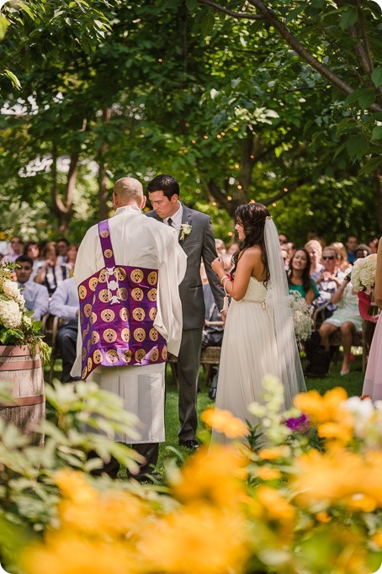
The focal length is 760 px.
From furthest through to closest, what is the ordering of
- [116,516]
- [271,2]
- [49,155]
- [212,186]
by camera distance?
[49,155], [212,186], [271,2], [116,516]

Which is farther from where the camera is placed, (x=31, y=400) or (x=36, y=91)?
(x=36, y=91)

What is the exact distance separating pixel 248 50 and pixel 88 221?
15.2 metres

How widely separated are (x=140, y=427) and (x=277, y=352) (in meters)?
1.38

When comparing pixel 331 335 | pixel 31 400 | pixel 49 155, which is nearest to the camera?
pixel 31 400

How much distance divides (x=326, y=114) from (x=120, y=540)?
606cm

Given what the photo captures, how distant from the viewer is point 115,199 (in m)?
4.87

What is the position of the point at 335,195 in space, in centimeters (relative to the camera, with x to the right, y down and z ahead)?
(398, -252, 2111)

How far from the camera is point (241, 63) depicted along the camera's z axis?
41.1 ft

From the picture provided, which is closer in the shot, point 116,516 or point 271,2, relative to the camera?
point 116,516

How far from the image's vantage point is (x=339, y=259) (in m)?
11.4

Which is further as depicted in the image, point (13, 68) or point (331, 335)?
point (331, 335)

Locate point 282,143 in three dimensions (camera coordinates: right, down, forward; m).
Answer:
(1.63, -2.56, 13.62)

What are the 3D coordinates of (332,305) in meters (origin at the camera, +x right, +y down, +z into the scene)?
(1.98, 0.25, 10.70)

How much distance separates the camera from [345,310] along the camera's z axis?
1030 cm

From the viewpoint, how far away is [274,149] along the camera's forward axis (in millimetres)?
14500

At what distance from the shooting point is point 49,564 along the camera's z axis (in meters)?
1.33

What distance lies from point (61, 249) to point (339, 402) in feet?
41.1

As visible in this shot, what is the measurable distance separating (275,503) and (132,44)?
10.6m

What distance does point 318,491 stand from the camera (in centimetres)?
157

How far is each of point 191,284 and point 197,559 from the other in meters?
4.84

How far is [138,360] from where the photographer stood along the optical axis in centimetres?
472

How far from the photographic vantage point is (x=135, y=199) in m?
4.86
